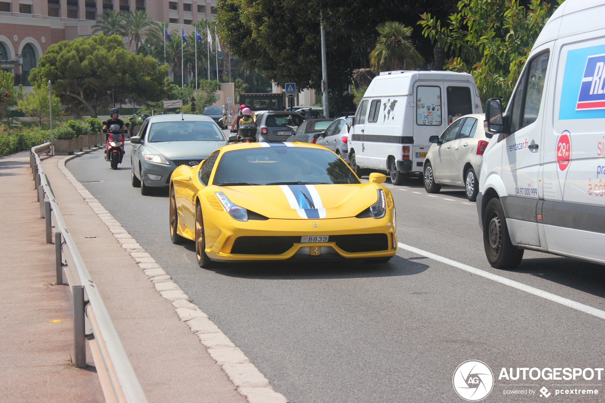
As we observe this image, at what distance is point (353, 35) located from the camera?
3288 cm

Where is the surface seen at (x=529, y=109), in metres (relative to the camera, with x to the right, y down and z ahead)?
(2.13, -0.87, 7.36)

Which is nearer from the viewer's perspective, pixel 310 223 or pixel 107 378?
pixel 107 378

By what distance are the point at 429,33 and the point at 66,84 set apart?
60257 mm

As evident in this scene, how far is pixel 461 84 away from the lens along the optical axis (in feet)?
58.5

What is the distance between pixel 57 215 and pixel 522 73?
4.74m

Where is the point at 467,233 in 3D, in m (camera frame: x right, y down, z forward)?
(2.27, 0.44, 10.78)

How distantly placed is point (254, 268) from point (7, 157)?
23.8 m

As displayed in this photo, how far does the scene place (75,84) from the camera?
7625 centimetres

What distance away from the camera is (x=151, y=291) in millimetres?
7012

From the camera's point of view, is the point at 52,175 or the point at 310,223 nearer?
the point at 310,223

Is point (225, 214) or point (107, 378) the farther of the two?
point (225, 214)

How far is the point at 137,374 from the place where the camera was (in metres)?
4.60

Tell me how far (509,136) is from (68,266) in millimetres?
4380

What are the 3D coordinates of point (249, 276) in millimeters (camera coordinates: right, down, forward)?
(-525, 737, 7727)

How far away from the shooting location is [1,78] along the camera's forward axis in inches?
1037

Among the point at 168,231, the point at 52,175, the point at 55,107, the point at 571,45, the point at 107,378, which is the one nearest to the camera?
the point at 107,378

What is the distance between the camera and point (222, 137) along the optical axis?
17.1m

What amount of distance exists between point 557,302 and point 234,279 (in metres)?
2.98

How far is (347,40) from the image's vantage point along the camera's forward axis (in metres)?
34.4

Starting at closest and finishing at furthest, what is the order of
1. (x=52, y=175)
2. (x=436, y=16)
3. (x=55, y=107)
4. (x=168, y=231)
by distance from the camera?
(x=168, y=231), (x=52, y=175), (x=436, y=16), (x=55, y=107)

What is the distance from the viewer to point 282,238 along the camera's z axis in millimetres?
7445

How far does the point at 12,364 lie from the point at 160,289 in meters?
2.29
